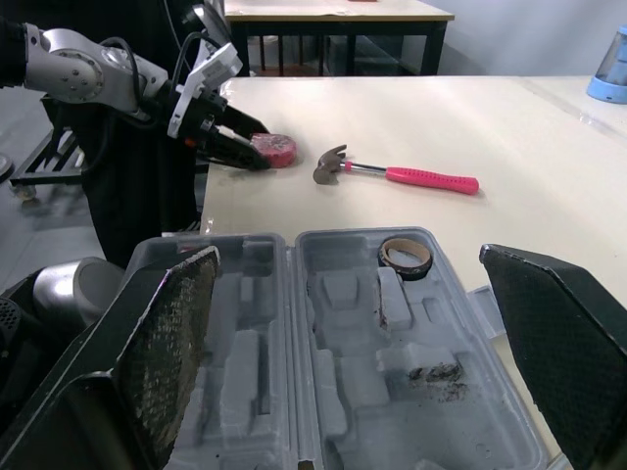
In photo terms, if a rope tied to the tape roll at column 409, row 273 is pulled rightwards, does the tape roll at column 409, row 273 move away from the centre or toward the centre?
away from the centre

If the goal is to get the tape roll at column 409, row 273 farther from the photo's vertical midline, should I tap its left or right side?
left

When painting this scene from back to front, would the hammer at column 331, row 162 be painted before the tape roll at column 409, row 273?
yes

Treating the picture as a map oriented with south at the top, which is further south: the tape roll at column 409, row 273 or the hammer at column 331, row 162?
the hammer

